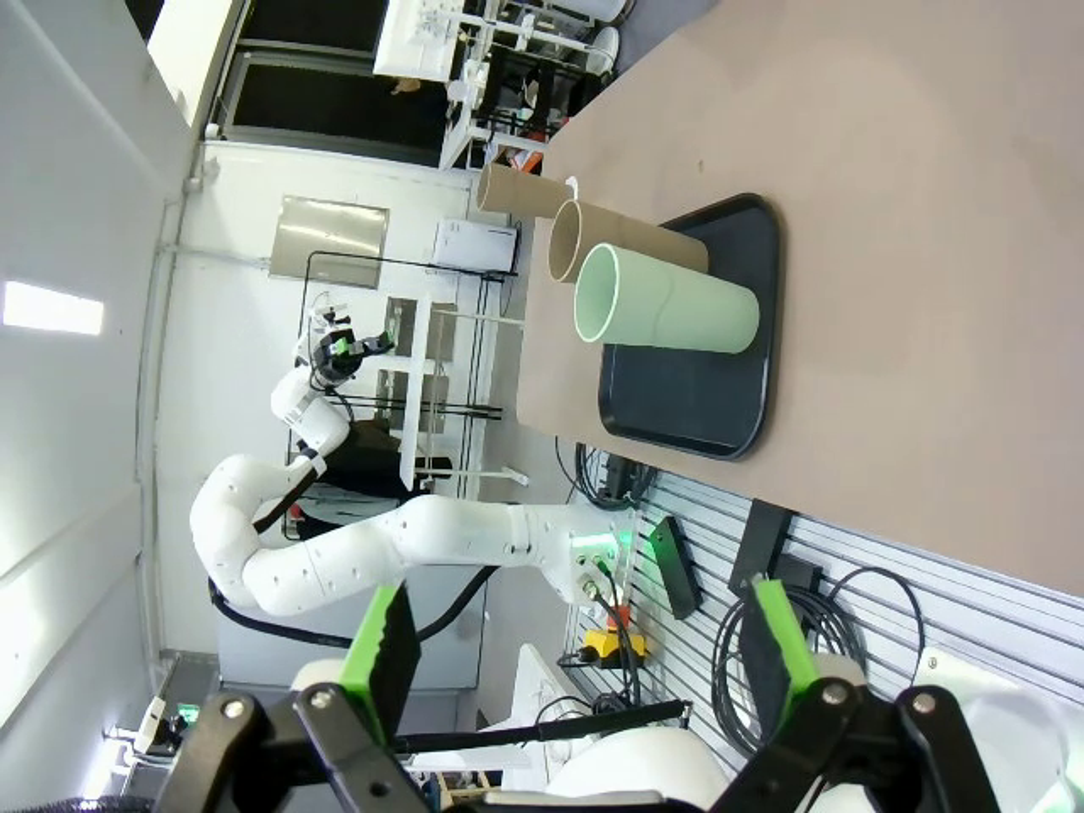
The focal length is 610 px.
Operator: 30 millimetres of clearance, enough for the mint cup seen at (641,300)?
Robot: no
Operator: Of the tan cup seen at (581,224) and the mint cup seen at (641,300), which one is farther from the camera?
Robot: the tan cup
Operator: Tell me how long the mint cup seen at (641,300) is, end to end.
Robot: 171 millimetres
